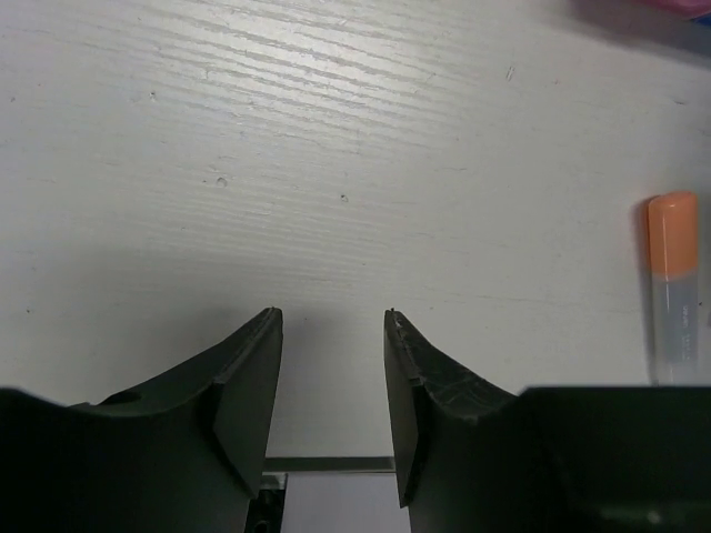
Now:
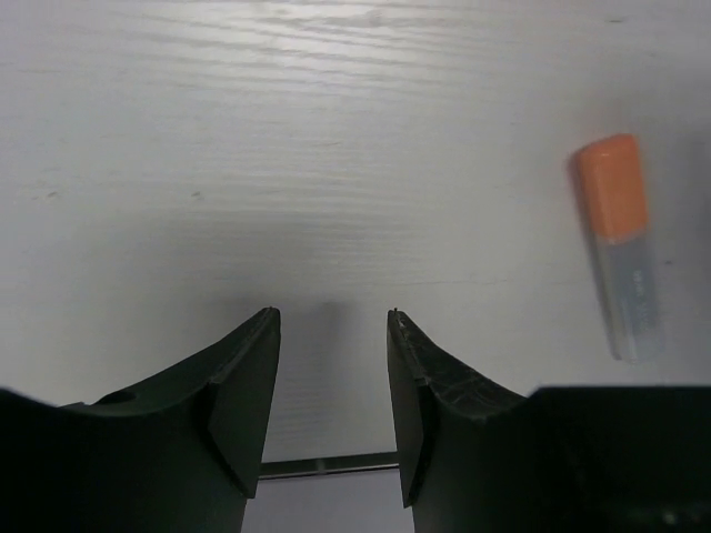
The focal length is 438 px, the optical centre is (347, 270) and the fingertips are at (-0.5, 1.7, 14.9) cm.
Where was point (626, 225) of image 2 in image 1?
[678, 266]
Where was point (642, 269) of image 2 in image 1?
[689, 304]
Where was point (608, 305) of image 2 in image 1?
[654, 335]
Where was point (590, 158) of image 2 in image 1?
[658, 206]
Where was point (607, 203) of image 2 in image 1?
[668, 245]
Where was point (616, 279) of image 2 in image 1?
[666, 311]
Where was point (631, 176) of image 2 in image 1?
[689, 225]
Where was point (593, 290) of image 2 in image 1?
[641, 320]
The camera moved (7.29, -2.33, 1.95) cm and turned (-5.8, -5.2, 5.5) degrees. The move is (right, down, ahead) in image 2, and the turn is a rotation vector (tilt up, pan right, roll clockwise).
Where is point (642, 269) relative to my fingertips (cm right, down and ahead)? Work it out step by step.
In image 1: (689, 304)
Lens distortion: small
Without the rotation = (689, 304) rotated by (5.8, 5.2, -5.5) degrees = (758, 223)
Disparity in x = 758 - 642 = 116 px
Pixels from centre = 758 - 347 = 411 px
Depth = (focal length · move right - pixels from centre · move ahead) / disparity = (438 · 7.29 - 411 · 1.95) / 116 = (3193.02 - 801.45) / 116 = 2391.57 / 116 = 20.6 cm
Right of the camera ≈ 14.1 cm
Down from the camera ≈ -0.1 cm
Offset = (right, down, depth) - fingertips = (14.1, -0.1, 20.6) - (-0.5, 1.7, 14.9) = (14.6, -1.8, 5.7) cm
Between the fingers? no
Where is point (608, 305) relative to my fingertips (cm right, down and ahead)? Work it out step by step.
In image 1: (654, 335)
Lens distortion: small
Without the rotation = (654, 335) rotated by (5.8, 5.2, -5.5) degrees = (718, 260)
Disparity in x = 718 - 608 = 110 px
Pixels from centre = 718 - 347 = 371 px
Depth = (focal length · move right - pixels from centre · move ahead) / disparity = (438 · 7.29 - 371 · 1.95) / 110 = (3193.02 - 723.45) / 110 = 2469.57 / 110 = 22.5 cm
Right of the camera ≈ 13.6 cm
Down from the camera ≈ 1.8 cm
Offset = (right, down, depth) - fingertips = (13.6, 1.8, 22.5) - (-0.5, 1.7, 14.9) = (14.1, 0.1, 7.6) cm
Between the fingers? no
